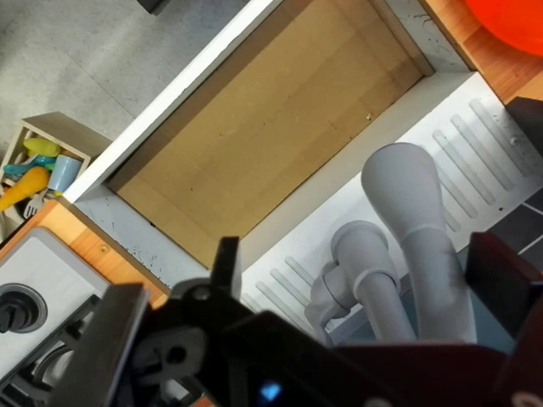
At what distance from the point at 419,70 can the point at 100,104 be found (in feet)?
2.216

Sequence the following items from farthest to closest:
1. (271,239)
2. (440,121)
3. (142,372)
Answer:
1. (271,239)
2. (440,121)
3. (142,372)

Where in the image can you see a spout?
(434, 272)

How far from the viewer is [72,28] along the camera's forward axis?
816 millimetres

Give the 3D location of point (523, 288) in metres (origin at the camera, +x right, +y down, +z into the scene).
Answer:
(0.076, 0.026, 0.124)

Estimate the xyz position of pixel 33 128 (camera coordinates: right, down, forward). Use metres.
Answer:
(-0.418, -0.132, 0.742)

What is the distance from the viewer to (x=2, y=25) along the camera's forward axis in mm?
819

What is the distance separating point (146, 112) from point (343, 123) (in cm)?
19.1

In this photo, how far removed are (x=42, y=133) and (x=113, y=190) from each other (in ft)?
1.342

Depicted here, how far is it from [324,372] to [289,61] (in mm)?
357

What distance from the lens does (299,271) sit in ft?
1.184

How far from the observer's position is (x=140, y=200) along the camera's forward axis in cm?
43.4

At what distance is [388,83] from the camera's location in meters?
0.407

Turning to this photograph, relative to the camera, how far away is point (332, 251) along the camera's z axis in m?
0.351

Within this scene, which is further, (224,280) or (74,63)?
(74,63)

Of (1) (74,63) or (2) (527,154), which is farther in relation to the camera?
(1) (74,63)

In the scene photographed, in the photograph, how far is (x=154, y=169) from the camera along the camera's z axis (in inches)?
16.68

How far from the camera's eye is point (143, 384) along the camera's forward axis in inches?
4.25
